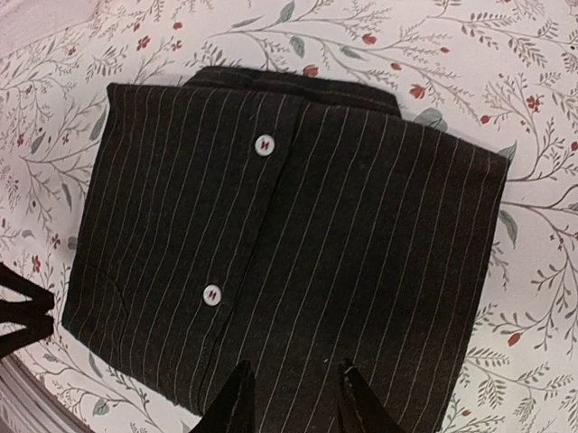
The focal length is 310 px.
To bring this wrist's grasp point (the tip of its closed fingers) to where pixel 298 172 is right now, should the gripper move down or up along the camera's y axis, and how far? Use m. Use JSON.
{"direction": "up", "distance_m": 0.076}

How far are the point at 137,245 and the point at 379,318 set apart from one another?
0.522 feet

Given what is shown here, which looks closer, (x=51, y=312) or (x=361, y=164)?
(x=361, y=164)

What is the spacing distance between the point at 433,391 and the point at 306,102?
0.185 metres

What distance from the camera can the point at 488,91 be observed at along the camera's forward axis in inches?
7.07

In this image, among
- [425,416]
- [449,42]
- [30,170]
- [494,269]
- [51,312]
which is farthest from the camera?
[30,170]

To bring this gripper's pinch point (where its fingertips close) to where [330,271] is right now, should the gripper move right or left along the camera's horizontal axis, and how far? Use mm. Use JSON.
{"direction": "right", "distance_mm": 20}

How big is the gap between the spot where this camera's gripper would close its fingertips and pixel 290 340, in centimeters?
7.2

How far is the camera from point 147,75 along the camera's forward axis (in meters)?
0.236

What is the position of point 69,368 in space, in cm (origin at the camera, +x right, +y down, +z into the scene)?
(-21.5, 15.0, 22.0)

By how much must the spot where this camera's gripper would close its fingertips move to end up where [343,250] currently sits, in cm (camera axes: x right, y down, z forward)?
(2.7, -3.3, 7.1)

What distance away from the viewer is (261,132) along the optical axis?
6.92 inches

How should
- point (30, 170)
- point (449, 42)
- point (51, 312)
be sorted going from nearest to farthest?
point (449, 42) < point (51, 312) < point (30, 170)

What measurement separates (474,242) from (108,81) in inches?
13.07

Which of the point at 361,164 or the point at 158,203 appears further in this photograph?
the point at 158,203

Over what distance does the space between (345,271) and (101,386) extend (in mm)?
240

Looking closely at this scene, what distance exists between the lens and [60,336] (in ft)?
0.740

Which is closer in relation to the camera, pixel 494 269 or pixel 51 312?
pixel 494 269

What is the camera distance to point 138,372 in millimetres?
170

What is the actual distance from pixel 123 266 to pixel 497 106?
0.286 meters

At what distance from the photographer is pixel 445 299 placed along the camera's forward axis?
152 millimetres

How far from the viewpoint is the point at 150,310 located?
178 millimetres

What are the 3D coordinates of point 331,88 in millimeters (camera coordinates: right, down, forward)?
(27, -83, 190)

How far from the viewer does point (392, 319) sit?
157 millimetres

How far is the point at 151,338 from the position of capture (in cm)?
17.4

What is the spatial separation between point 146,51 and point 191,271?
0.212 m

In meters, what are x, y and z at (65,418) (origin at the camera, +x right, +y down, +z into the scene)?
(-0.241, 0.218, 0.217)
